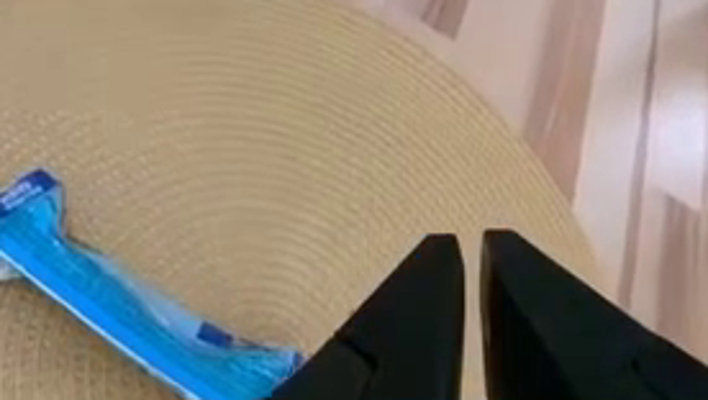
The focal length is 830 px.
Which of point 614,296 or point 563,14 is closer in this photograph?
point 614,296

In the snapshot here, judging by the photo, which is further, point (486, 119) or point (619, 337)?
point (486, 119)

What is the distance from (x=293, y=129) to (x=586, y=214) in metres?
0.165

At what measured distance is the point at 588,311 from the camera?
0.261ft

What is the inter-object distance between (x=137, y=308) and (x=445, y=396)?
0.234 m

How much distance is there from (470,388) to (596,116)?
0.189 meters

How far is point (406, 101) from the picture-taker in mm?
406

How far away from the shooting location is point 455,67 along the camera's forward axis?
1.417 ft

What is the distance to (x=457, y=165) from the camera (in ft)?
1.327

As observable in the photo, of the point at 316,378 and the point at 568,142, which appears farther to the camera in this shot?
the point at 568,142

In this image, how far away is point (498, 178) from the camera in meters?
0.412

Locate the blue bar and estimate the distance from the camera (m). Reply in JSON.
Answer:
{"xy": [126, 314], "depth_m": 0.281}

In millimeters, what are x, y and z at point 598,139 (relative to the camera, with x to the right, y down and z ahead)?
(138, -34, 460)

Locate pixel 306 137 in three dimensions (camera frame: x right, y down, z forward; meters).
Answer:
(-0.020, -0.029, 0.373)

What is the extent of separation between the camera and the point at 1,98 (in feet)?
1.049

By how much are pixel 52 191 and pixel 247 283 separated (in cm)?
8.2

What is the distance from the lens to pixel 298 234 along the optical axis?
352 mm

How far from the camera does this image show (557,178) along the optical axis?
432 mm
